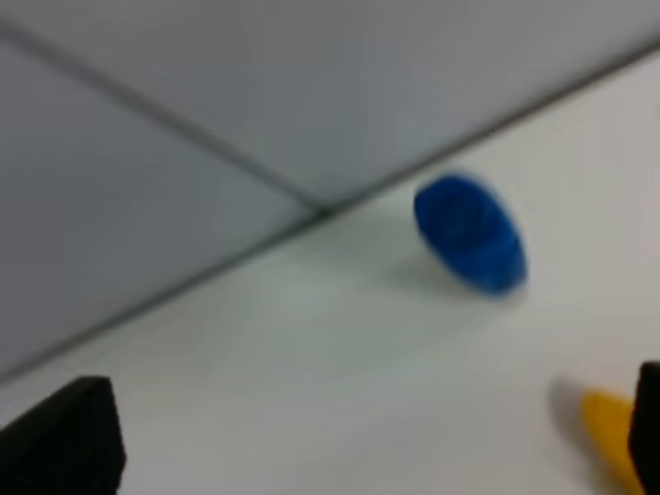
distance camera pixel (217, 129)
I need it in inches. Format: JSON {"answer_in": 12.3}
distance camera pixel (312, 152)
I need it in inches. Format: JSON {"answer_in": 14.3}
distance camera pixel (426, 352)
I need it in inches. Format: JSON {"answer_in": 14.9}
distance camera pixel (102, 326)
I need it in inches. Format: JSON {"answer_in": 17.3}
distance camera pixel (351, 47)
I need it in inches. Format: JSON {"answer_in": 11.9}
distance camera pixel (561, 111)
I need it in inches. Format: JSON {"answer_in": 15.1}
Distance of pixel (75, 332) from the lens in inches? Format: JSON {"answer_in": 17.4}
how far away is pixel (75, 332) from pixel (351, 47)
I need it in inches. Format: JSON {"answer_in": 11.1}
